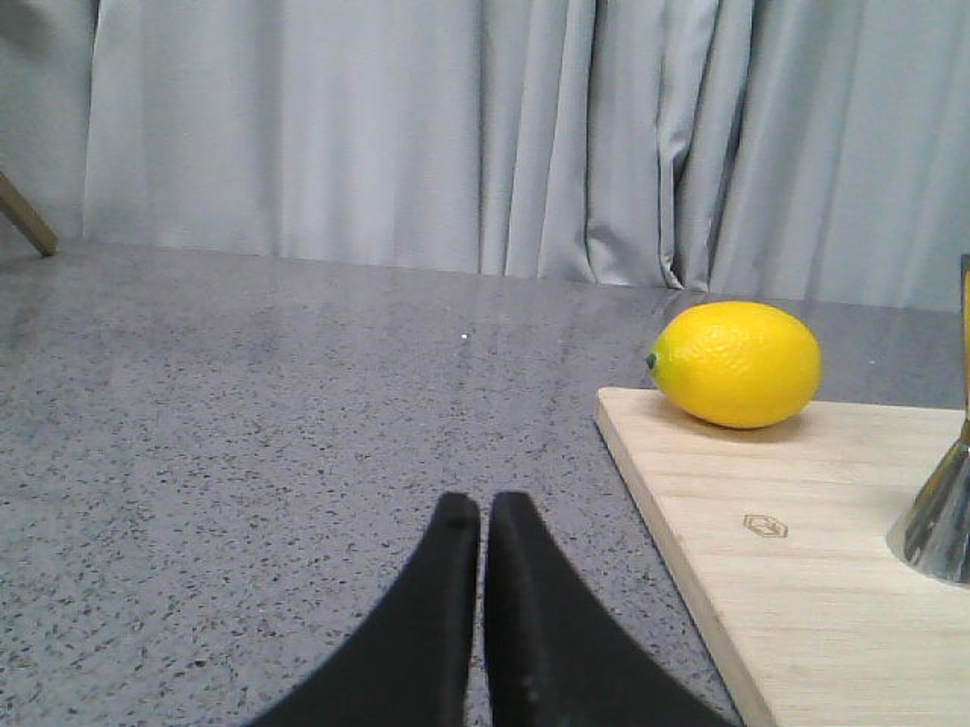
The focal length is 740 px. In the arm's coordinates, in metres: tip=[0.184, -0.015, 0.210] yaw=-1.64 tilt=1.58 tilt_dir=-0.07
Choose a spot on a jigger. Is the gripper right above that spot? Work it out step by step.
Jigger: pixel (931, 536)
Going straight down, the gripper lands: below the picture
Gap right in the picture ≈ 0.177 m
Gap up in the picture ≈ 0.136 m
Picture right, in the arm's axes = (cos(yaw), sin(yaw)) = (cos(-1.64), sin(-1.64)) = (-0.069, -0.998)
Picture up, in the arm's axes = (-sin(yaw), cos(yaw)) = (0.998, -0.069)
Move = gap right × picture right + gap up × picture up = 0.177 × (-0.069, -0.998) + 0.136 × (0.998, -0.069) = (0.124, -0.186) m
Target = tip + move = (0.184, -0.015) + (0.124, -0.186) = (0.308, -0.201) m
Length of the move = √(0.124² + (-0.186)²) = 0.224 m
Lined up (within 0.02 m)? 0.224 ≥ 0.02, so no
